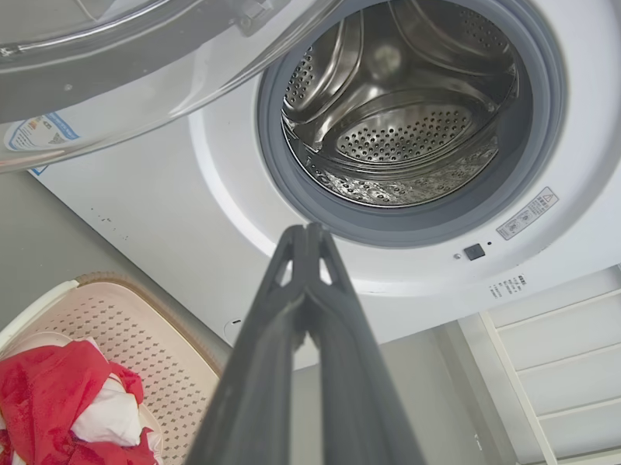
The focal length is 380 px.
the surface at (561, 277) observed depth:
490 millimeters
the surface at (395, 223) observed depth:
537 millimeters
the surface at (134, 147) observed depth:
481 millimeters
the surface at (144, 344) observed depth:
505 millimeters
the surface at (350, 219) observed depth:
528 millimeters
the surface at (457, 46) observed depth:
695 millimeters
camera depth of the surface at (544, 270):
491 millimeters
